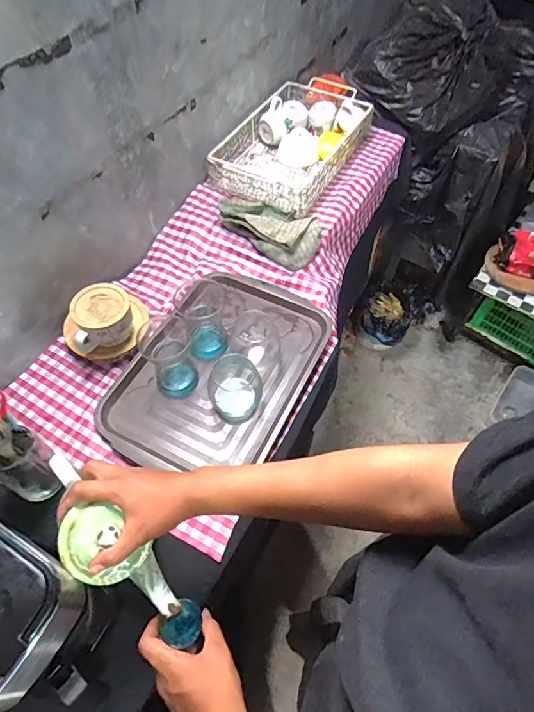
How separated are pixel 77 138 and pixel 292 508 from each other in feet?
2.231

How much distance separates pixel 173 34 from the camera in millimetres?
799

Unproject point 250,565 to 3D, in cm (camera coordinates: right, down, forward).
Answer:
(-4.9, 60.3, 125.7)

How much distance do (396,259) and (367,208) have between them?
498 mm

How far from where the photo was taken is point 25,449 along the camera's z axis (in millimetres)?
597

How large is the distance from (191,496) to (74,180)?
1.953 feet

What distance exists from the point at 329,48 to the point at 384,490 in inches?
57.91

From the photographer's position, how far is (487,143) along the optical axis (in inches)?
47.13

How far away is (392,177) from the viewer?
1256 mm

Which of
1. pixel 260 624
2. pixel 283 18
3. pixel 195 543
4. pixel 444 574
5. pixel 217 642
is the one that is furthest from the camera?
pixel 260 624

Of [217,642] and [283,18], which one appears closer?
[217,642]

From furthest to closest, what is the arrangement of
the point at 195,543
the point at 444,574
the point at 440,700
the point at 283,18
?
the point at 283,18, the point at 195,543, the point at 444,574, the point at 440,700

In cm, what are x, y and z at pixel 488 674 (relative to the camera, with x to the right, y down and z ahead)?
(11.5, 16.5, 22.6)

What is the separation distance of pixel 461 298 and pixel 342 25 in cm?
105.5

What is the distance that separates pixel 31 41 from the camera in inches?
23.12

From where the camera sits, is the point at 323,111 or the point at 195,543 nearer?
the point at 195,543

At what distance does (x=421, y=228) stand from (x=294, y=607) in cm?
123.5

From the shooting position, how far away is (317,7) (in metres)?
1.234

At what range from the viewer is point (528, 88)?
4.712 feet

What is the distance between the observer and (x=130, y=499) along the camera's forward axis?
463 millimetres

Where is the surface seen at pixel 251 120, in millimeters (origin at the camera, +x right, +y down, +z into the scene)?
(-39, -609, 1128)

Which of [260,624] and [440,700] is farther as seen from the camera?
[260,624]

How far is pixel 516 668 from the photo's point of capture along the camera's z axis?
211mm
